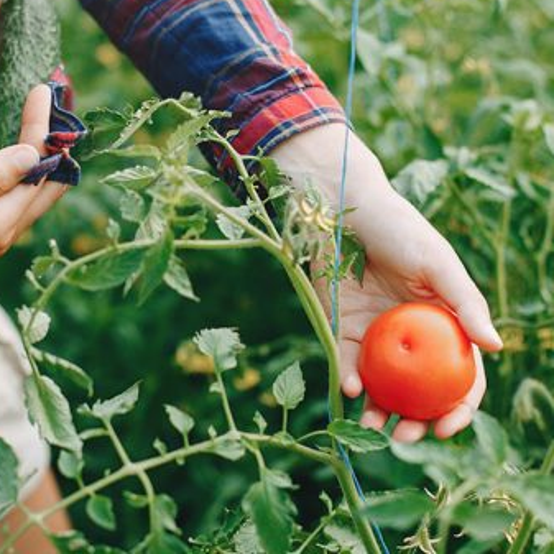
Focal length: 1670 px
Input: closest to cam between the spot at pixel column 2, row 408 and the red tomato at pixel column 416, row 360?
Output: Checking the spot at pixel column 2, row 408 against the red tomato at pixel column 416, row 360, the one with less depth is the red tomato at pixel column 416, row 360.
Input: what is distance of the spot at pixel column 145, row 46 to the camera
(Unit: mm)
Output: From where the picture was taken, the spot at pixel column 145, row 46 is about 1153 mm away.
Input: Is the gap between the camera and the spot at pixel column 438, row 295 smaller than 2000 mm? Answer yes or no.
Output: yes
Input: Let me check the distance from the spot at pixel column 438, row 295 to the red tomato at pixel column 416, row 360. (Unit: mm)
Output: The real-world distance between the spot at pixel column 438, row 295 and the red tomato at pixel column 416, row 360 is approximately 57 mm.
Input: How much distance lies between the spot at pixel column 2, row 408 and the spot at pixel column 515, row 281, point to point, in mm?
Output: The Euclidean distance from the spot at pixel column 2, row 408 to the spot at pixel column 515, row 281 measures 436 mm.
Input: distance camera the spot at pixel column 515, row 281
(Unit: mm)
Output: From the viewpoint of this photo, the spot at pixel column 515, row 281 is 1384 mm away.
